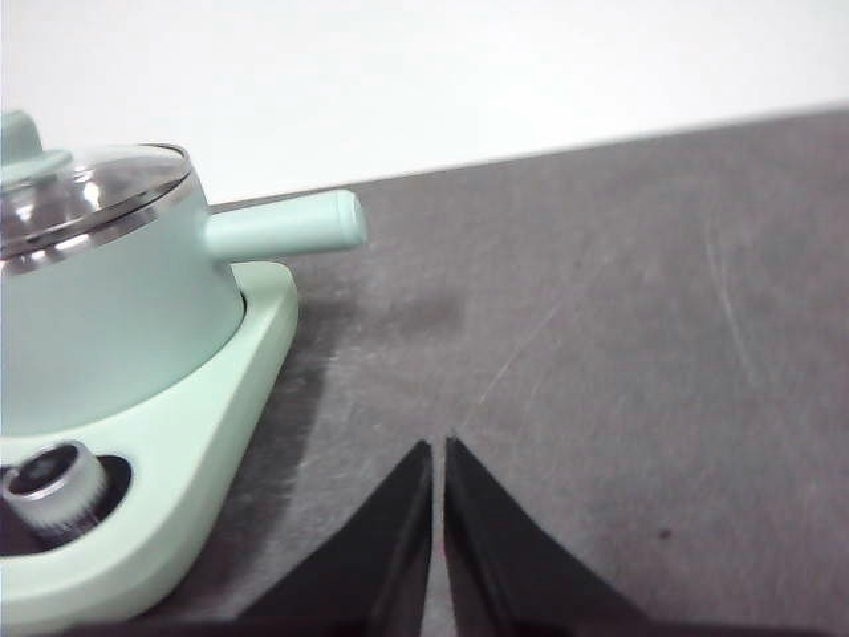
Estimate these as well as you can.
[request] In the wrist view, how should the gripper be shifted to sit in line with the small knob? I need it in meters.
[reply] 0.198 m left and 0.045 m up
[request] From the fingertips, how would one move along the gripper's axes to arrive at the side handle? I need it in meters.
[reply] 0.076 m left, 0.006 m up and 0.196 m forward
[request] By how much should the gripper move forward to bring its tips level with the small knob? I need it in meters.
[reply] approximately 0.194 m
